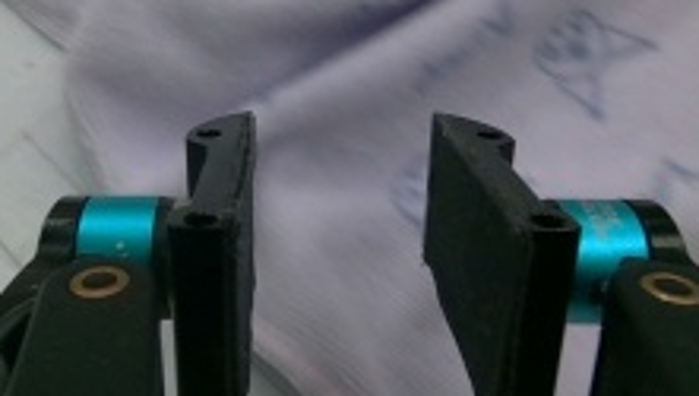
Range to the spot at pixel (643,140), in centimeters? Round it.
In camera coordinates, the spot at pixel (643,140) has a depth of 16 centimeters.
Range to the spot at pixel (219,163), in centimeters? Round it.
In camera coordinates, the spot at pixel (219,163) has a depth of 9 centimeters.
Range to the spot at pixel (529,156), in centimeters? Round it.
In camera coordinates, the spot at pixel (529,156) has a depth of 16 centimeters.
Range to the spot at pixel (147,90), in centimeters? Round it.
In camera coordinates, the spot at pixel (147,90) has a depth of 16 centimeters.
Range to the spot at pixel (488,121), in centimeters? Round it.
In camera coordinates, the spot at pixel (488,121) has a depth of 16 centimeters.
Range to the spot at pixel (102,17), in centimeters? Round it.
In camera coordinates, the spot at pixel (102,17) has a depth of 16 centimeters.
